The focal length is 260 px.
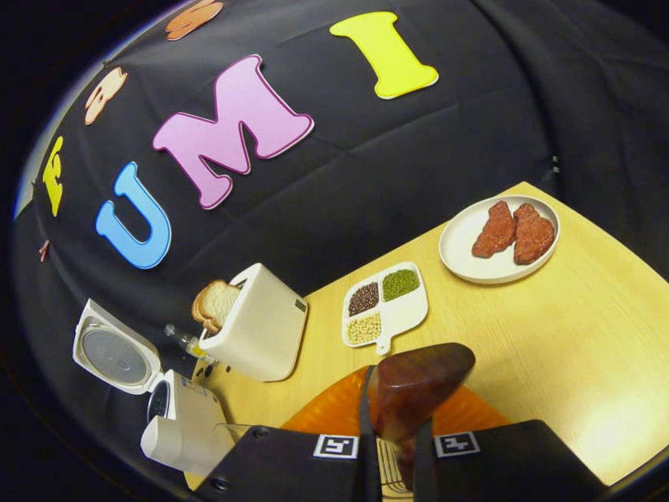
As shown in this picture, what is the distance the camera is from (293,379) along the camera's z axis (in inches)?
16.03

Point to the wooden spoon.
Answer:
(416, 384)

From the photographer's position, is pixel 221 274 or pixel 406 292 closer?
pixel 406 292

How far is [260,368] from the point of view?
402mm

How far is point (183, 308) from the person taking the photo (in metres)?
0.763

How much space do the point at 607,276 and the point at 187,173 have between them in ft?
2.721

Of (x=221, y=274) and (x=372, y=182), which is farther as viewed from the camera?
(x=221, y=274)

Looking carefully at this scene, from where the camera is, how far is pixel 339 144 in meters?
0.515

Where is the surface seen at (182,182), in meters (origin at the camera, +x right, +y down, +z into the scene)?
(-0.406, -0.194, 0.556)

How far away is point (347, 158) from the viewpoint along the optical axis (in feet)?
1.743

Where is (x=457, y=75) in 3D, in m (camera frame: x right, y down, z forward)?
(0.253, -0.476, 0.412)

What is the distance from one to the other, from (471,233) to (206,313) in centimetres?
48.0

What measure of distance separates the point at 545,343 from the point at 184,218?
30.98 inches

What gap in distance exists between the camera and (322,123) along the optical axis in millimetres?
493

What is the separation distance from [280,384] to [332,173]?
1.651 ft

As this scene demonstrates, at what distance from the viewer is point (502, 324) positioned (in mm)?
237

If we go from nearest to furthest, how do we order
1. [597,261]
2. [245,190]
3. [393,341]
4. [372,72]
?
[597,261] < [393,341] < [372,72] < [245,190]

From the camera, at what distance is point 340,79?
441mm
